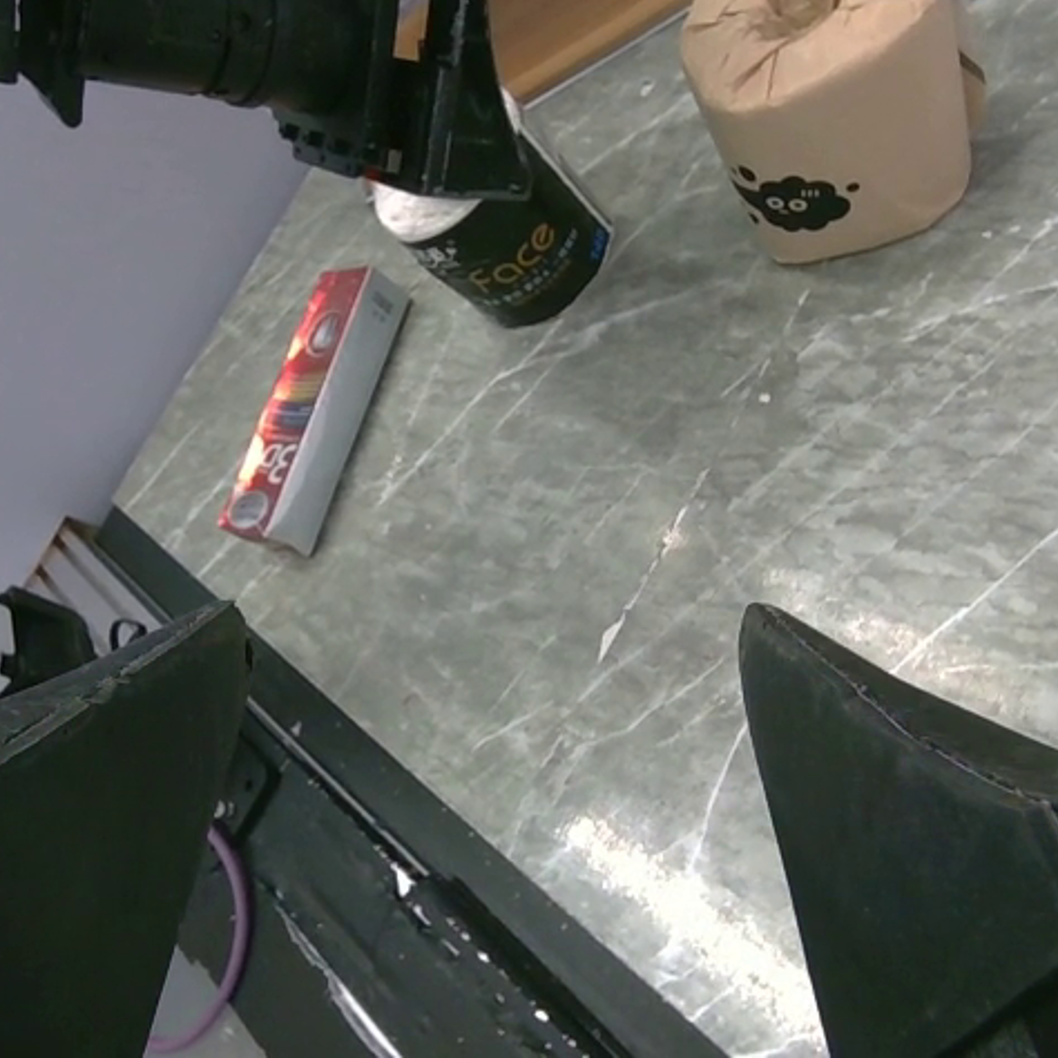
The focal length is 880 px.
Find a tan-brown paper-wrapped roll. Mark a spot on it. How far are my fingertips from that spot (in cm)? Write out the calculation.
Where the fingertips would meet: at (489, 627), depth ~ 14.9 cm
Tan-brown paper-wrapped roll: at (829, 97), depth ~ 34.6 cm
Forward = object depth - fingertip depth = 34.6 - 14.9 = 19.7 cm
Right of the fingertips ~ 12.8 cm
Down from the fingertips ~ -18.6 cm
Total distance = sqrt(forward**2 + right**2 + down**2) = sqrt(19.7**2 + 12.8**2 + (-18.6)**2) = 30.0 cm
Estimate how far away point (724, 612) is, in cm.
40.1
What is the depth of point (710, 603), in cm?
40.6
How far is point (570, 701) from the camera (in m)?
0.428
